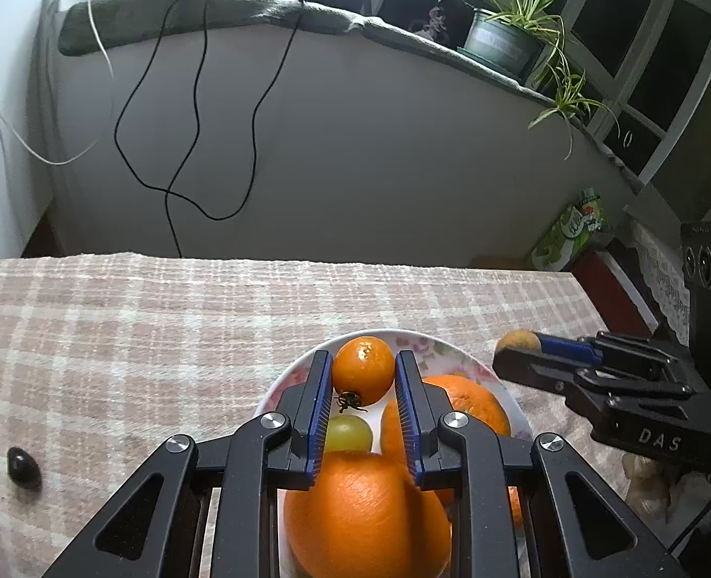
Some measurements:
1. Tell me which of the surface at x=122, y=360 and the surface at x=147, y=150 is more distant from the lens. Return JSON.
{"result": "surface at x=147, y=150"}
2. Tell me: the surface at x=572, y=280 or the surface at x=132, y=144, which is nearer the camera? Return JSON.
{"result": "surface at x=132, y=144"}
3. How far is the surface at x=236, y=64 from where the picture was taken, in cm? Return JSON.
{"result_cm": 30.9}
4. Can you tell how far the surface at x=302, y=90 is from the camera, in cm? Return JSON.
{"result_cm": 37.3}
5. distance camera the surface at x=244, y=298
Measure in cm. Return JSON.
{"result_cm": 21.9}
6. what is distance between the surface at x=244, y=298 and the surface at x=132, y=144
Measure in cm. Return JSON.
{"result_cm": 33.7}
